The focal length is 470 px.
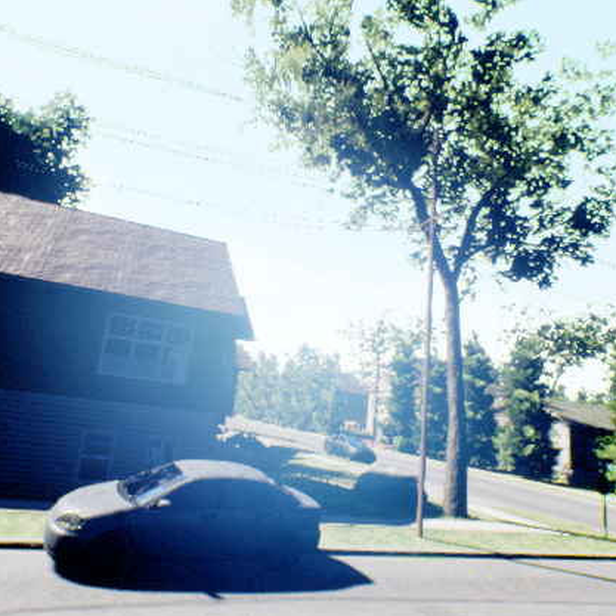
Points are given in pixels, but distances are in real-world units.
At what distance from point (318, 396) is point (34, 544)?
67.6 meters

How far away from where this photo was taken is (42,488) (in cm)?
1385

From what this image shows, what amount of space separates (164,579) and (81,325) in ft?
31.7

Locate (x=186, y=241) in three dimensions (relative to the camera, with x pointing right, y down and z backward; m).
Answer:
(-5.62, -3.05, -21.32)

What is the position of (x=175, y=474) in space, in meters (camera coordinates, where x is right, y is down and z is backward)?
(-2.47, 3.07, -8.65)

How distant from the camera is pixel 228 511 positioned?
8451 millimetres

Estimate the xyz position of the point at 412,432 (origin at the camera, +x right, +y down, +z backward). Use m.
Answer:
(10.00, 12.02, -46.99)

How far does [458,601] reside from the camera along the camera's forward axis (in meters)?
8.56

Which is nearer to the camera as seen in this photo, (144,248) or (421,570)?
(421,570)

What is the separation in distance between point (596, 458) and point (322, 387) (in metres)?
54.5

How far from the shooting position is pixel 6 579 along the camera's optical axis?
6.78m

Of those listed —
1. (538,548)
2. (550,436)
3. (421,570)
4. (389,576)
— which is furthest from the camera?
(550,436)

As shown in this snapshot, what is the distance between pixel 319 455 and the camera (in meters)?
33.6

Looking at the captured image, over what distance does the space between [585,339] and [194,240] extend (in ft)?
193

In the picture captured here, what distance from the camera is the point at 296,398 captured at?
256 feet

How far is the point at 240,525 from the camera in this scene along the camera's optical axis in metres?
8.49

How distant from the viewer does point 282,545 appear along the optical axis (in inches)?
350

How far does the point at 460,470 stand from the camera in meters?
17.2

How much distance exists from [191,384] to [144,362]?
25061 millimetres

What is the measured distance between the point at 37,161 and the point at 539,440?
137 feet

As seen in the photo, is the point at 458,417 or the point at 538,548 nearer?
the point at 538,548

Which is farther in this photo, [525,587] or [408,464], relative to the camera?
[408,464]

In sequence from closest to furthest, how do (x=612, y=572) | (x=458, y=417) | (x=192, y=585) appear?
(x=192, y=585) < (x=612, y=572) < (x=458, y=417)
